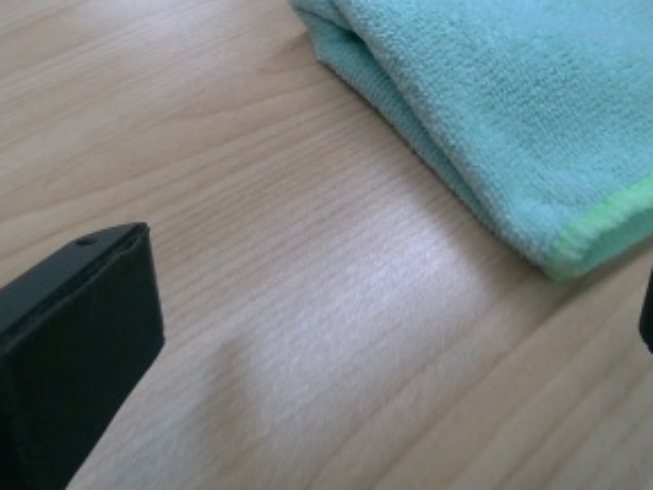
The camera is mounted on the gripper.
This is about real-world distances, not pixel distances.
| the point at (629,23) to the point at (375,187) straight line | 9.6cm. |
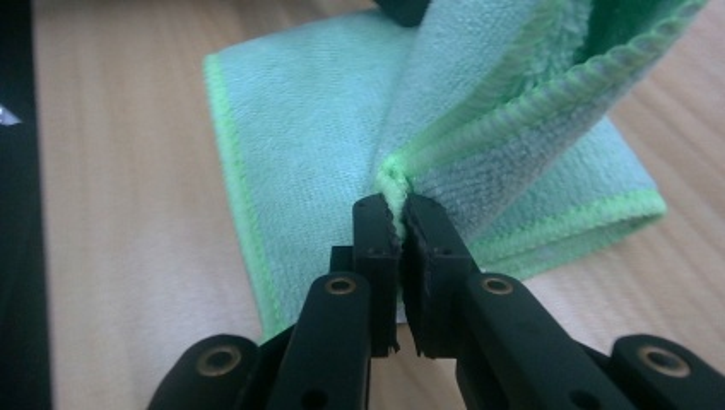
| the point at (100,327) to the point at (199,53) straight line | 12.5cm. |
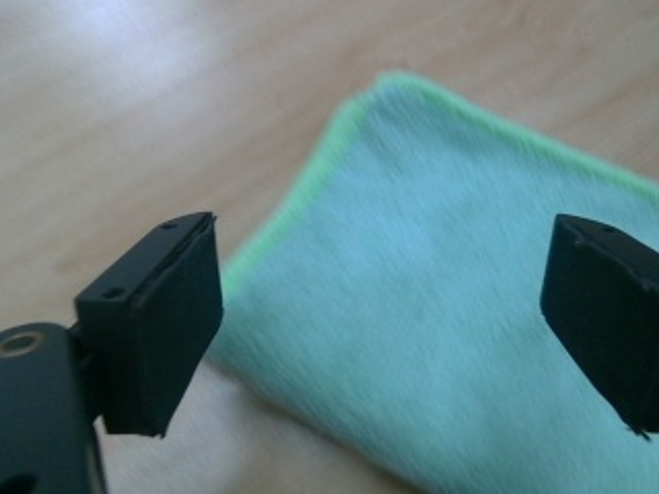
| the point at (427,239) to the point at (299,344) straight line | 5.7cm. |
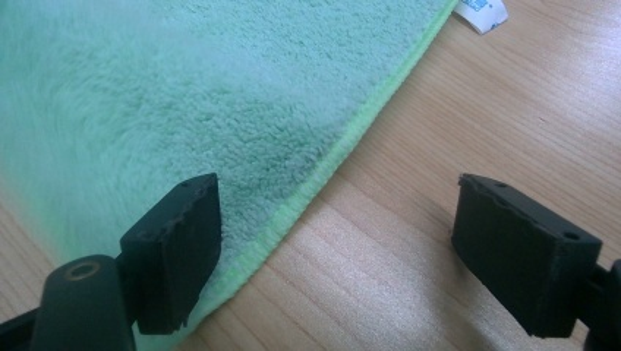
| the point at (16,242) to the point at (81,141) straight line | 3.8cm. |
